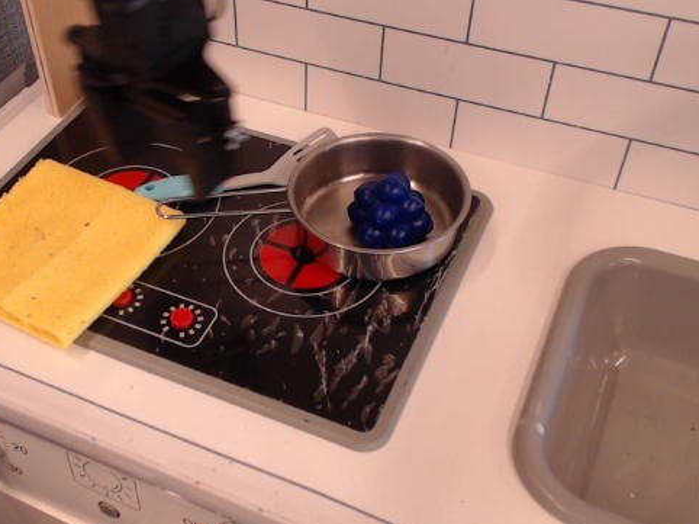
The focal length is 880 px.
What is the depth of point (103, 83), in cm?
43.4
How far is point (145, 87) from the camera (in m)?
0.422
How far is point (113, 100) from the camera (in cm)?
44.5
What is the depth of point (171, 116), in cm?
41.4
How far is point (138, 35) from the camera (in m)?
0.381
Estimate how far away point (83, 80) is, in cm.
42.8
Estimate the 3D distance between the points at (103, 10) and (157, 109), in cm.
5.4
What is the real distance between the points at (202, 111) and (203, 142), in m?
0.015
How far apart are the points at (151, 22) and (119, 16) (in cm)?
1.4
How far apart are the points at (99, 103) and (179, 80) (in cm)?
6.4
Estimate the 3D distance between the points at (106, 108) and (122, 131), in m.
0.019
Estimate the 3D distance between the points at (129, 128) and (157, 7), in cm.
9.3
